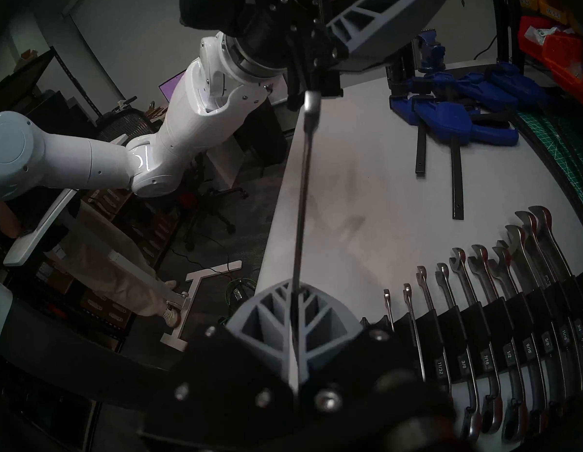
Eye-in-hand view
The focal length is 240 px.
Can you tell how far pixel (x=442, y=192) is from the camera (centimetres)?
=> 28.8
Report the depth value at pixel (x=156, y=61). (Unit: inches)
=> 77.1
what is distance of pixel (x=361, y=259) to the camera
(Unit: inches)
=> 10.7
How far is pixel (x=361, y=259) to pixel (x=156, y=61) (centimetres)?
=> 269.7
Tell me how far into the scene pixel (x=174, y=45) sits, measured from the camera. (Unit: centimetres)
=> 184.4
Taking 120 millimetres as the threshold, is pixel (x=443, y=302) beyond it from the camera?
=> Yes
